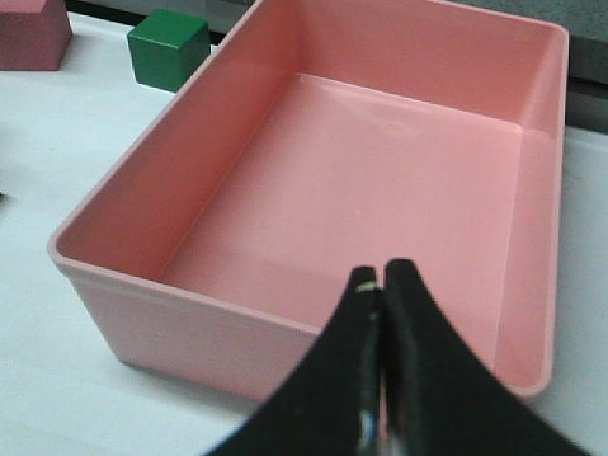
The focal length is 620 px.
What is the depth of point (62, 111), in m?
0.516
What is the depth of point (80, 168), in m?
0.472
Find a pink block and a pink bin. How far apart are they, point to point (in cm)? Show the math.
Pink block: pixel (23, 27), depth: about 52.3 cm
Pink bin: pixel (364, 123), depth: about 53.9 cm
Offset across the image: about 29.3 cm
Depth offset = 53.9 - 52.3 = 1.6 cm
Distance = sqrt(offset across the image^2 + depth offset^2) = sqrt(29.3^2 + 1.6^2) = 29.3 cm
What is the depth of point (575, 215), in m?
0.490
